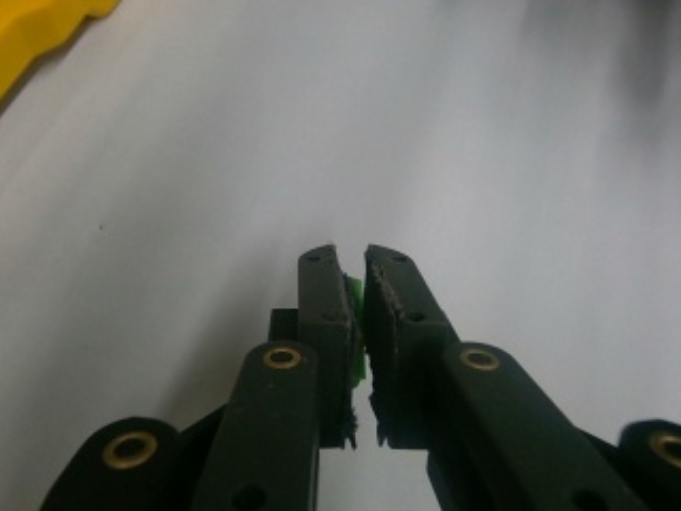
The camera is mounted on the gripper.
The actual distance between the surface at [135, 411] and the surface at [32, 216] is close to 6.6 centimetres.
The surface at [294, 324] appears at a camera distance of 8.8 centimetres.
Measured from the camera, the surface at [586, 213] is 17.2 centimetres away.
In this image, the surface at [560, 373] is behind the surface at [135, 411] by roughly 2.9 centimetres.
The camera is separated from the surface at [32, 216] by 13.0 centimetres.
